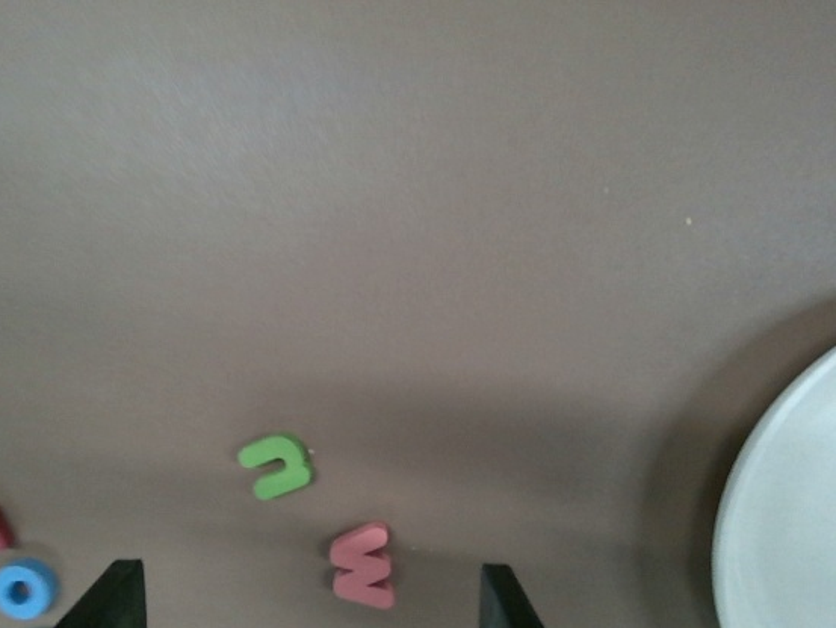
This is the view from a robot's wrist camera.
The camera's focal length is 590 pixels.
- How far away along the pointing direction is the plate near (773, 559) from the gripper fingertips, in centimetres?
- The plate near (773, 559) is 6.2 centimetres ahead.
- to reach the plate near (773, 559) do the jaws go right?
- Yes
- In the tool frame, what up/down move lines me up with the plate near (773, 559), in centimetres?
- It's 2.5 centimetres down in the gripper's frame.
